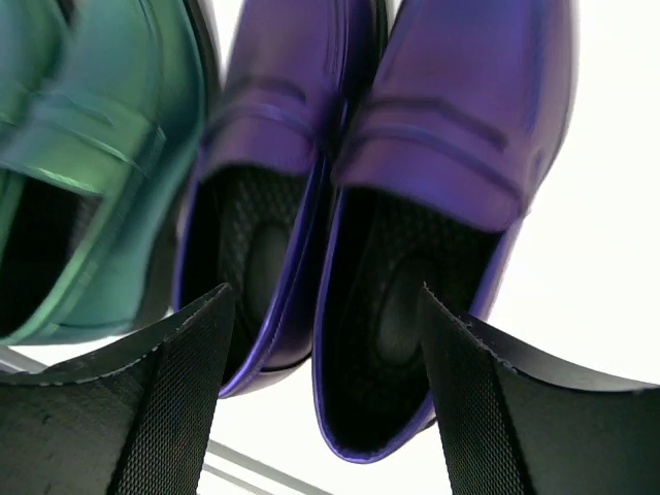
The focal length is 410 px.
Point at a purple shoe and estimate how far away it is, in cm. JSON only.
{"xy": [452, 143], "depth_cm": 16.1}
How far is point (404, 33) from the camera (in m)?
0.188
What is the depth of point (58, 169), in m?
0.235
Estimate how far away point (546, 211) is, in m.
0.227
